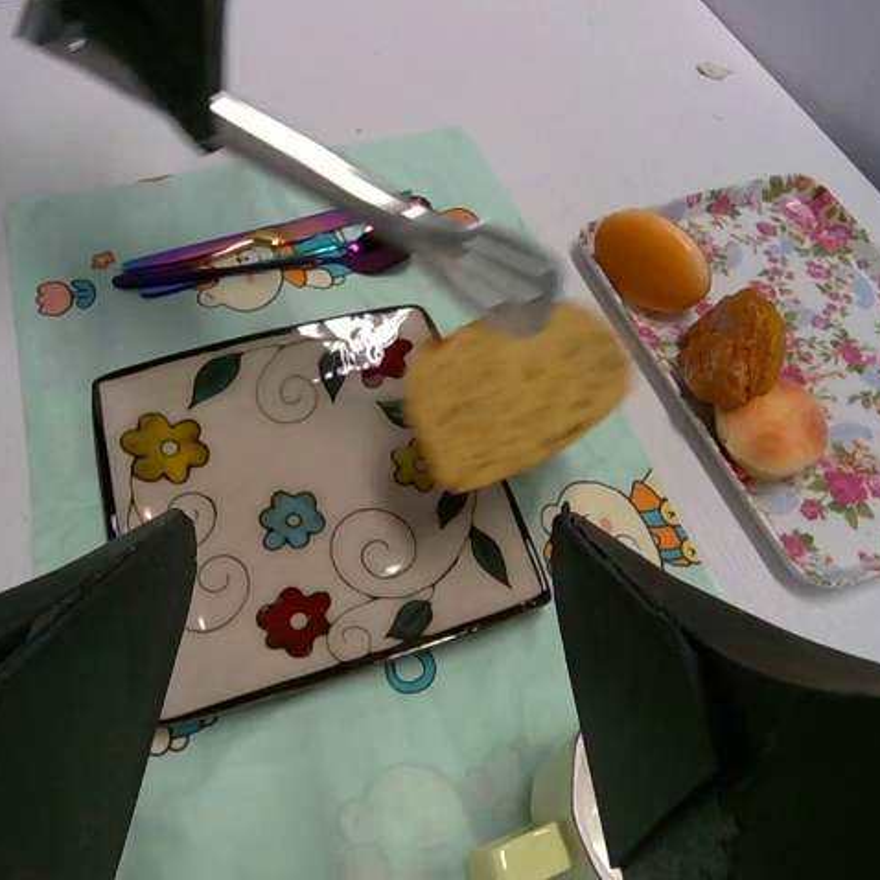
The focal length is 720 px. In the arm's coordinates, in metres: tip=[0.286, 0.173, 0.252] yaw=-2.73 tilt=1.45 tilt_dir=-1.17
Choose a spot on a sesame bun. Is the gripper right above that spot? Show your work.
Sesame bun: at (777, 433)
Spot straight below the gripper: (355, 743)
Offset right in the image ~ 0.232 m
Offset up in the image ~ 0.161 m
Image right, in the arm's axes = (cos(yaw), sin(yaw)) = (cos(-2.73), sin(-2.73)) = (-0.916, -0.400)
Image up, in the arm's axes = (-sin(yaw), cos(yaw)) = (0.400, -0.916)
Move = offset right * image right + offset up * image up = 0.232 * (-0.916, -0.400) + 0.161 * (0.400, -0.916) = (-0.148, -0.240) m
Target = tip + move = (0.286, 0.173) + (-0.148, -0.240) = (0.138, -0.067) m
Length of the move = sqrt((-0.148)**2 + (-0.240)**2) = 0.282 m
Lined up (within 0.02 m)? 0.282 >= 0.02, so no
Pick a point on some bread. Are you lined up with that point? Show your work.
Bread: at (731, 350)
Spot straight below the gripper: (355, 743)
Offset right in the image ~ 0.210 m
Offset up in the image ~ 0.209 m
Image right, in the arm's axes = (cos(yaw), sin(yaw)) = (cos(-2.73), sin(-2.73)) = (-0.916, -0.400)
Image up, in the arm's axes = (-sin(yaw), cos(yaw)) = (0.400, -0.916)
Move = offset right * image right + offset up * image up = 0.210 * (-0.916, -0.400) + 0.209 * (0.400, -0.916) = (-0.109, -0.275) m
Target = tip + move = (0.286, 0.173) + (-0.109, -0.275) = (0.177, -0.102) m
Length of the move = sqrt((-0.109)**2 + (-0.275)**2) = 0.296 m
Lined up (within 0.02 m)? 0.296 >= 0.02, so no
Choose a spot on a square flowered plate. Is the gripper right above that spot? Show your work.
Square flowered plate: at (339, 566)
Spot straight below the gripper: (355, 743)
Offset right in the image ~ -0.012 m
Offset up in the image ~ 0.087 m
Image right, in the arm's axes = (cos(yaw), sin(yaw)) = (cos(-2.73), sin(-2.73)) = (-0.916, -0.400)
Image up, in the arm's axes = (-sin(yaw), cos(yaw)) = (0.400, -0.916)
Move = offset right * image right + offset up * image up = -0.012 * (-0.916, -0.400) + 0.087 * (0.400, -0.916) = (0.046, -0.075) m
Target = tip + move = (0.286, 0.173) + (0.046, -0.075) = (0.332, 0.098) m
Length of the move = sqrt(0.046**2 + (-0.075)**2) = 0.088 m
Lined up (within 0.02 m)? 0.088 >= 0.02, so no
